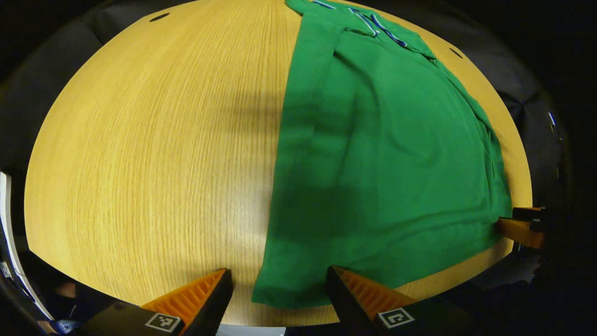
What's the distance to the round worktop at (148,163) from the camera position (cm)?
11.8 cm.
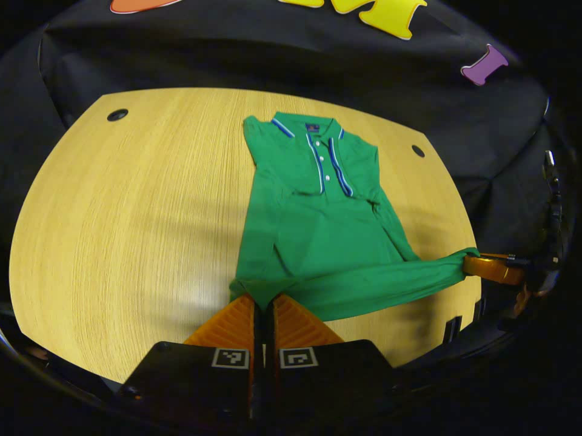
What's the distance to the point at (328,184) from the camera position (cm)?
30.0 cm.
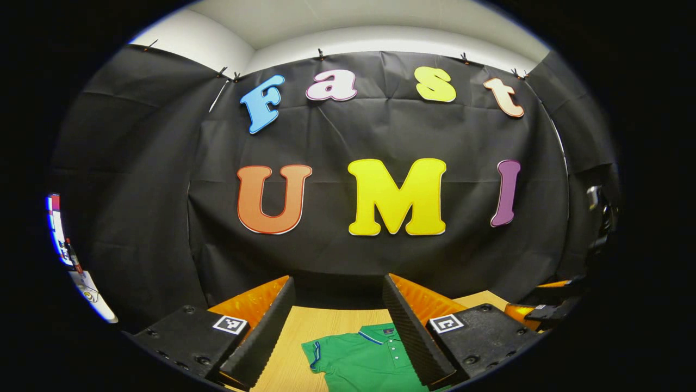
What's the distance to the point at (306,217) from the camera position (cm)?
52.9 cm.
